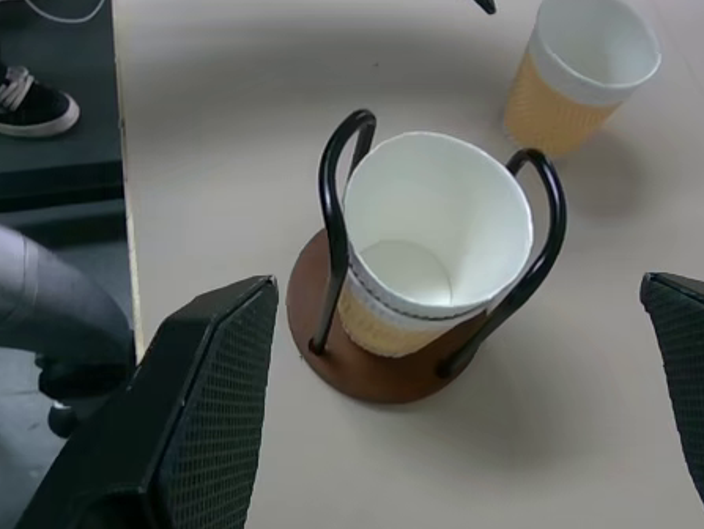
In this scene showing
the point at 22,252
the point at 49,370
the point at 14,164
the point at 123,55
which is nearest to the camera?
the point at 123,55

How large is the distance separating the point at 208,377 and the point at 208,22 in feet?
1.220

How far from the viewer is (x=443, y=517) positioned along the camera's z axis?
29.4 centimetres

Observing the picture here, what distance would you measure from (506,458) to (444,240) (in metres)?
0.114

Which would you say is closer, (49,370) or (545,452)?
(545,452)

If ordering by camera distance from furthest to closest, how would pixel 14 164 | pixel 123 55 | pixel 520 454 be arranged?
1. pixel 14 164
2. pixel 123 55
3. pixel 520 454

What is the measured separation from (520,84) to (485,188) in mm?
130

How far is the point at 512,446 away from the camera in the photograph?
0.312 metres

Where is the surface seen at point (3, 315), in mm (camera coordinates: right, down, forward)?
(-286, 42, 534)

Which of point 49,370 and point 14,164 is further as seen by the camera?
point 14,164

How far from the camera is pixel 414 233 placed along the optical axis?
0.298m

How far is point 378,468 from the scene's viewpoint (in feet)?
0.981

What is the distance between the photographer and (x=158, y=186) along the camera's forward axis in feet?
1.135

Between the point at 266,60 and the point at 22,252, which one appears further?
the point at 22,252

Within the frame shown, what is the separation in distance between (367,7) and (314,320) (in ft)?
0.761

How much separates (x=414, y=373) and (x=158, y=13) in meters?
0.277

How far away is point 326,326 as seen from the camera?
0.277 metres

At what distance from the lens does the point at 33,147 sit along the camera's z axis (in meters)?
1.226

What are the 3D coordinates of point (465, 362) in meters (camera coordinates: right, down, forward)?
(0.054, 0.047, 0.299)

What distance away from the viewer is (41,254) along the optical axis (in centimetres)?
55.8

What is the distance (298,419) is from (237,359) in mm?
227

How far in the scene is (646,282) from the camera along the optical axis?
4.10 inches

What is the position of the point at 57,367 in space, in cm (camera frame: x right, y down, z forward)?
(-34.2, 11.9, 75.4)
